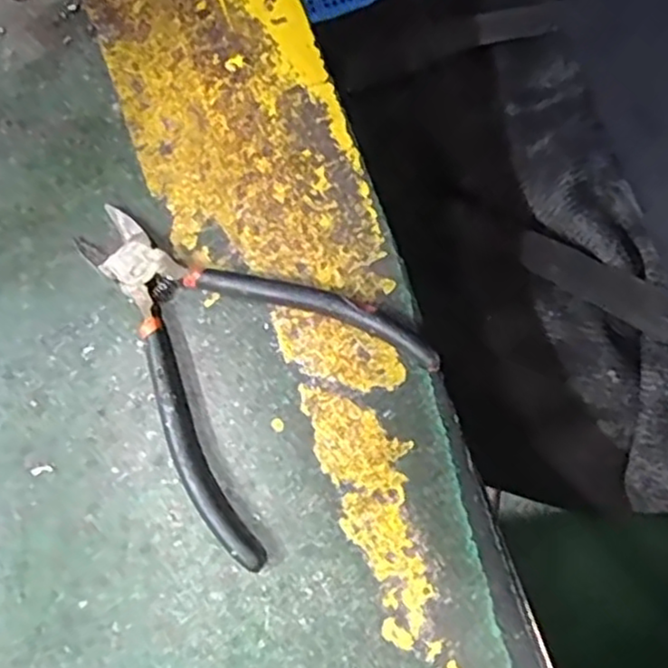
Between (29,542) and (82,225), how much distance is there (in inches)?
5.01

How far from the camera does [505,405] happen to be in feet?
1.24

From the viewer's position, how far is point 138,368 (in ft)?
0.93

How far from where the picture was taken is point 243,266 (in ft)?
0.97

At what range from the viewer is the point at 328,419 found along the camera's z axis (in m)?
0.28

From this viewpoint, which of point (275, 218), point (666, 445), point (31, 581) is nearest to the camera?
point (31, 581)

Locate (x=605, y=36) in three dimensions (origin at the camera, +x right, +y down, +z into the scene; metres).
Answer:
(0.146, -0.160, 0.381)

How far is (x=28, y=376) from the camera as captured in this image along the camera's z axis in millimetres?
282

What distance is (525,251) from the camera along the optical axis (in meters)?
0.38

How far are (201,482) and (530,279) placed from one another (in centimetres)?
20.1

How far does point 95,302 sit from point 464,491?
0.17m

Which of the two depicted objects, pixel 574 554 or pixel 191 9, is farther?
pixel 574 554

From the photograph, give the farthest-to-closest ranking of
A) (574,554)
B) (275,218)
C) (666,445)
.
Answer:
(574,554) > (666,445) > (275,218)

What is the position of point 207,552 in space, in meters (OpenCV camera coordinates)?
(-0.048, 0.084, 0.272)

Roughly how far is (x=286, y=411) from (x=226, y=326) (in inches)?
1.68

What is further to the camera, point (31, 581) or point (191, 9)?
point (191, 9)

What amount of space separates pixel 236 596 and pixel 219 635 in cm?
1.5

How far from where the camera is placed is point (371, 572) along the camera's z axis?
0.893ft

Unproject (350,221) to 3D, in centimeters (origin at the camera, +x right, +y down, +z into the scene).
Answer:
(0.7, -4.8, 29.9)

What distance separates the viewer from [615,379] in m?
0.35

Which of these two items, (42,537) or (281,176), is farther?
(281,176)

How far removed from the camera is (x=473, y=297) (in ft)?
1.23

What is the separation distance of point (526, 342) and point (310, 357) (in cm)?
13.1
